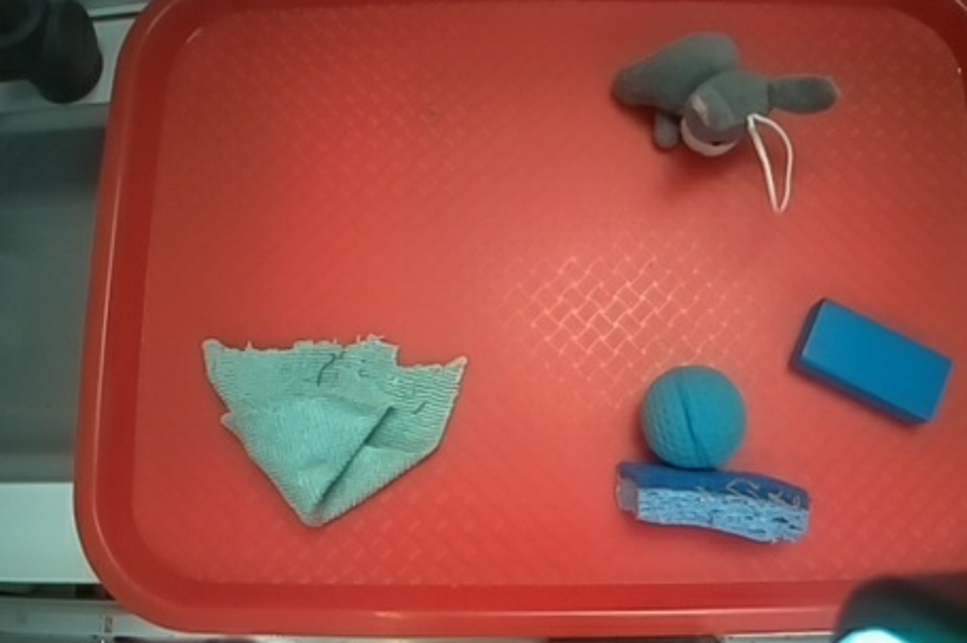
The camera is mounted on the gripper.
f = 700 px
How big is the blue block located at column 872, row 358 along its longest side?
~6.5 cm
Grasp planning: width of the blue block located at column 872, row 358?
~3.3 cm
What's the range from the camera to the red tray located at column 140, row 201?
~30.6 cm
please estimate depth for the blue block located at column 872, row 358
~28.9 cm
